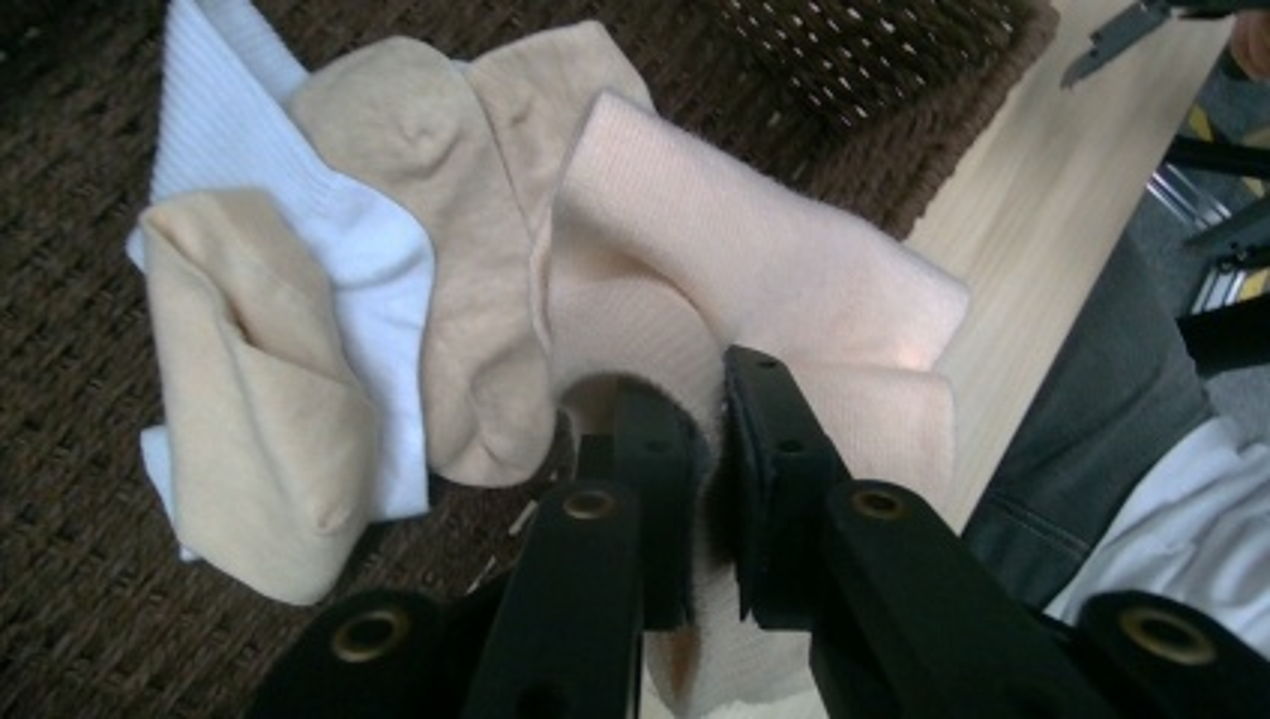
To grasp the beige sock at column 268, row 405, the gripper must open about 57 mm.
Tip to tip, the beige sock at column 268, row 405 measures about 131 mm.
